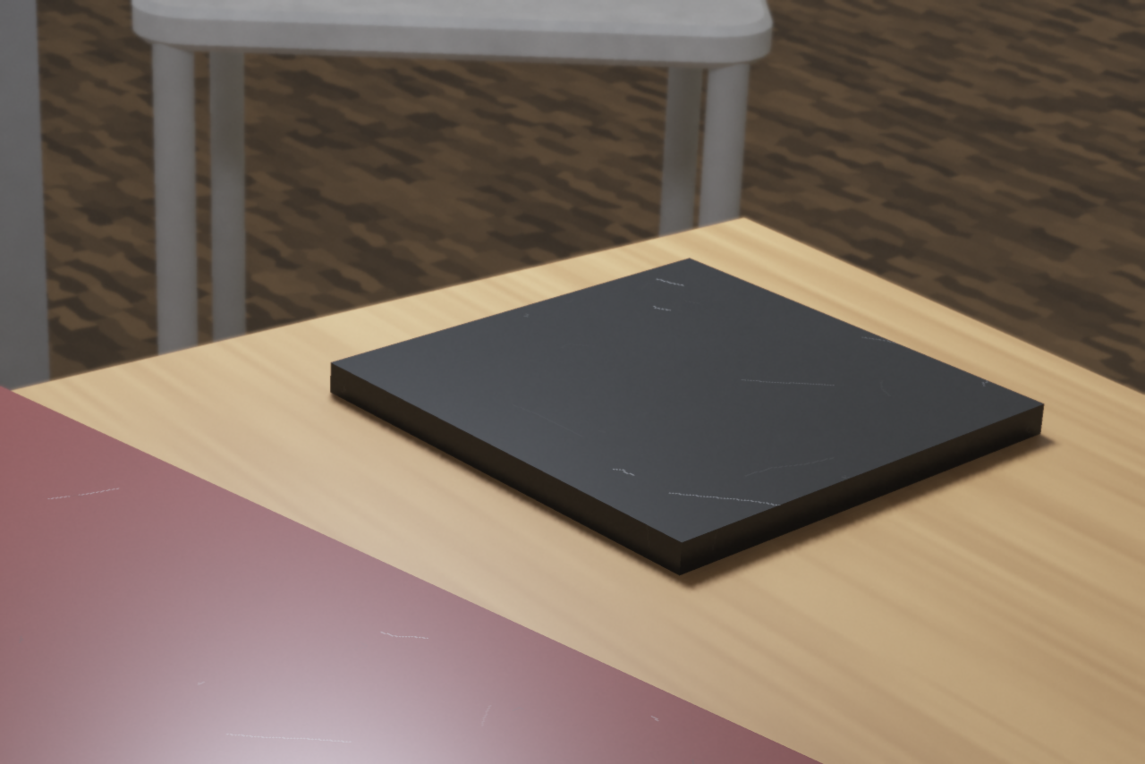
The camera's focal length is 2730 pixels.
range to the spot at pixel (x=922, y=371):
475 millimeters.
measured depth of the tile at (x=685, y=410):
455 millimeters.
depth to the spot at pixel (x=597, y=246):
2762 millimeters.
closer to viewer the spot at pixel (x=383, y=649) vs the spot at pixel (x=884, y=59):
The spot at pixel (x=383, y=649).
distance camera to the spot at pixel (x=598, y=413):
452 millimeters.
